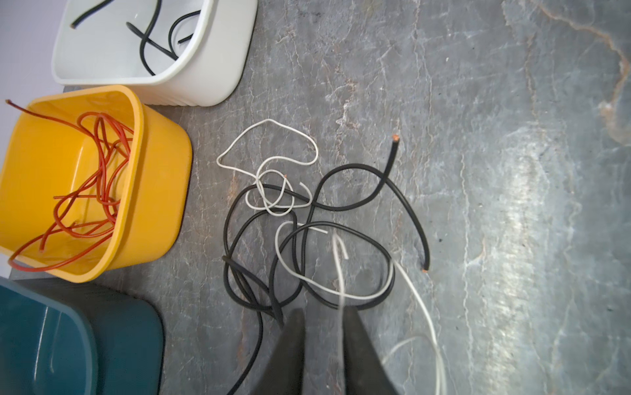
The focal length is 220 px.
> To push the yellow bin located at (141, 233) off the farther of the photo's left and right edges, which side of it do I poke, right or left?
left
> With pixel columns counted from the left edge, is the centre column minus the yellow bin located at (141, 233)'s column positive or negative?
positive
> Left or right: which direction should I push the teal bin located at (60, 338) to widen its gap from the photo's centre line?
left
